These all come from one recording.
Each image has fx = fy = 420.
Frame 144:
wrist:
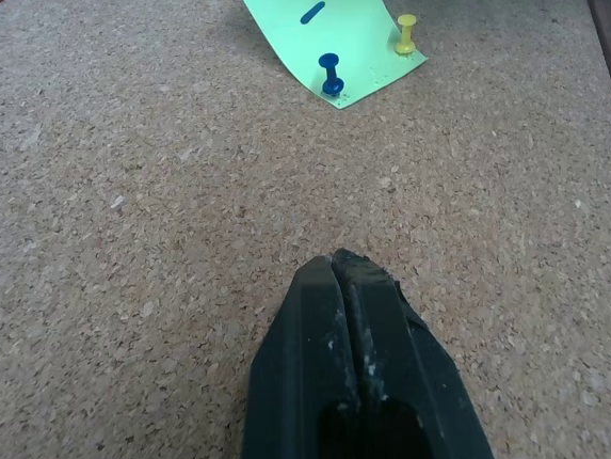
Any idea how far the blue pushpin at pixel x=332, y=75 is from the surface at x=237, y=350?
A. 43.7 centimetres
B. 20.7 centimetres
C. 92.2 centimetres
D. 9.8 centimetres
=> D
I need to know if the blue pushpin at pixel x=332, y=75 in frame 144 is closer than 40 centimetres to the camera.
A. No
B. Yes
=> B
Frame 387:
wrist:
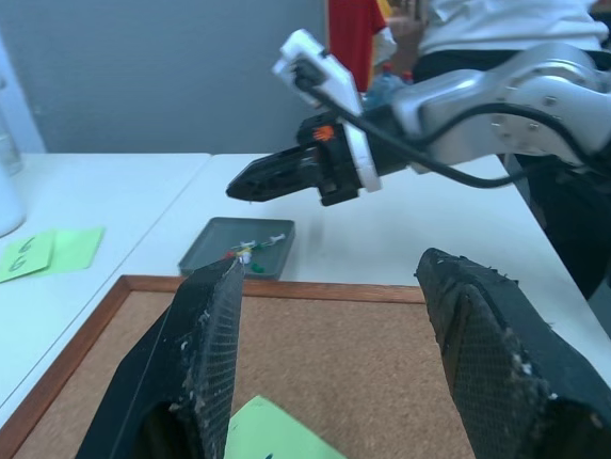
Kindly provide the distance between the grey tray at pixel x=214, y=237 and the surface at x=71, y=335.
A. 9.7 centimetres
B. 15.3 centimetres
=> B
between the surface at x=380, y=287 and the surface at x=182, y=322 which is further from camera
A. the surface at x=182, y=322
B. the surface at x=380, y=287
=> B
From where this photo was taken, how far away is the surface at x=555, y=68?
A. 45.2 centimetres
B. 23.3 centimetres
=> B
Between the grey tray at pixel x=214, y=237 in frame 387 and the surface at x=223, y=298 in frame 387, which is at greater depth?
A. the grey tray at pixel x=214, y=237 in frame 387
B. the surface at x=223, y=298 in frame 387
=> A
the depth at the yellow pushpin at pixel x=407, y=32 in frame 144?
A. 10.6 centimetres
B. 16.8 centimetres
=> B
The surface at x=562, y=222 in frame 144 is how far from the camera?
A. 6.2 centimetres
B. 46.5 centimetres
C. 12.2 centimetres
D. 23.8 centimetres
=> C
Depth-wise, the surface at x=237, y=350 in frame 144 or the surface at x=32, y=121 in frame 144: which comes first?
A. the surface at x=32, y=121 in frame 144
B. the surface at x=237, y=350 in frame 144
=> B
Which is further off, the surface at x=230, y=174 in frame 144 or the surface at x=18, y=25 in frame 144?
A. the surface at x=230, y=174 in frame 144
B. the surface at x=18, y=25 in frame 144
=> B
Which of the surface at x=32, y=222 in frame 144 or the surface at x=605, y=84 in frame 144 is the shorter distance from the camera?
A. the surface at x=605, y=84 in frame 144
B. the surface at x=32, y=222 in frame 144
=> B
